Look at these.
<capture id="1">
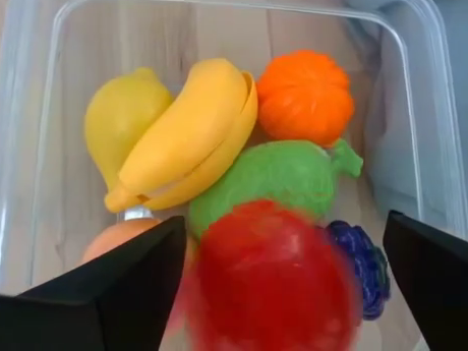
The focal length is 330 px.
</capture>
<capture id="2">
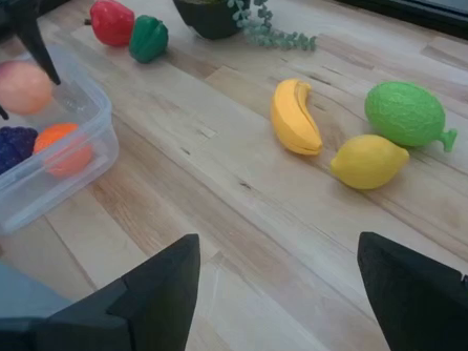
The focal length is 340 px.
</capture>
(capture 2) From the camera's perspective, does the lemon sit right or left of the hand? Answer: right
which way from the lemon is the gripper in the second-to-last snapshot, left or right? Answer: right
